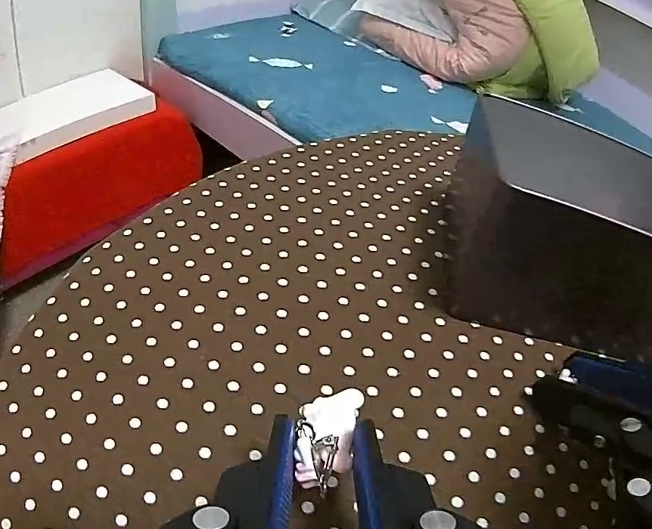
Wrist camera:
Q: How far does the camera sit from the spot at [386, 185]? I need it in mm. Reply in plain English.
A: I'd say 261 millimeters.
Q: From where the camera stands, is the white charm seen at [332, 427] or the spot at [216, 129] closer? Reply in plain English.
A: I'd say the white charm seen at [332, 427].
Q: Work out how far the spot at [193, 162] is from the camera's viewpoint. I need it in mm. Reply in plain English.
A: Somewhere near 1189 millimeters.
